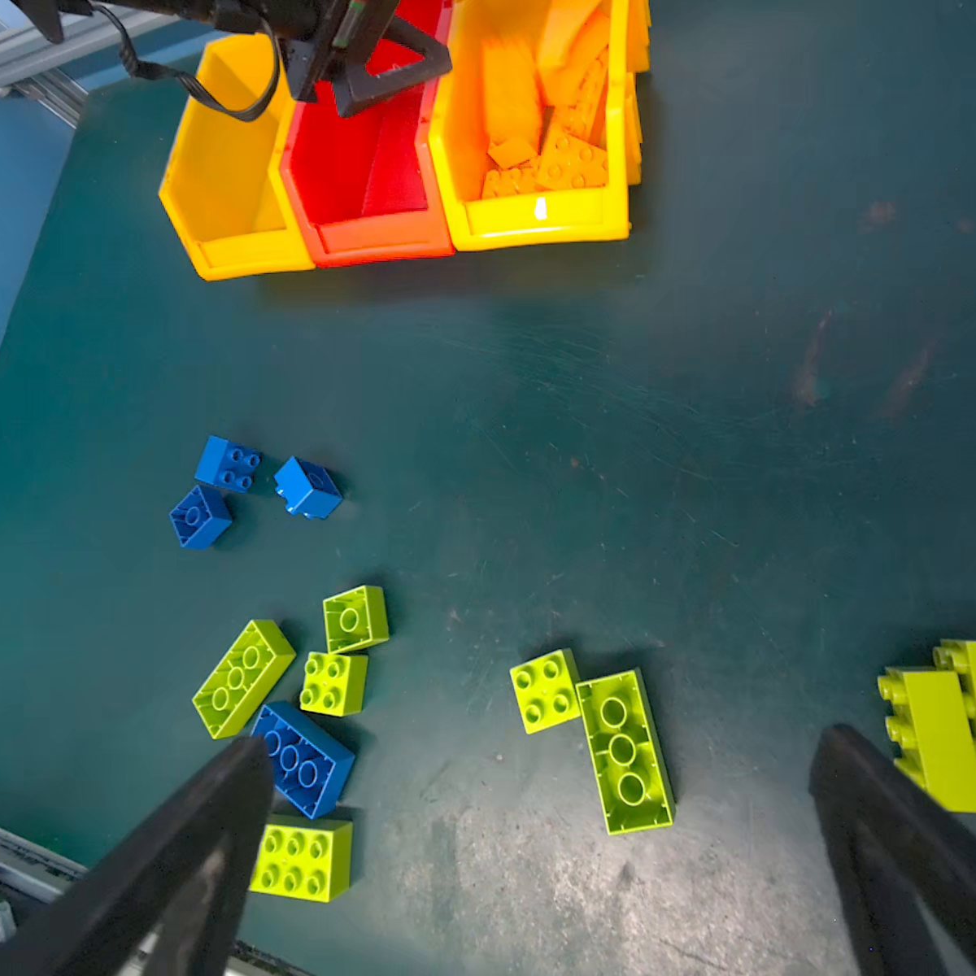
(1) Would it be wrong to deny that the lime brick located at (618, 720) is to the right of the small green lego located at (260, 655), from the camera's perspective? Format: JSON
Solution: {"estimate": "yes"}
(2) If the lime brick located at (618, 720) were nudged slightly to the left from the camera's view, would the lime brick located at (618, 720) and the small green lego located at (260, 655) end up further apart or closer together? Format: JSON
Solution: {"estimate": "closer together"}
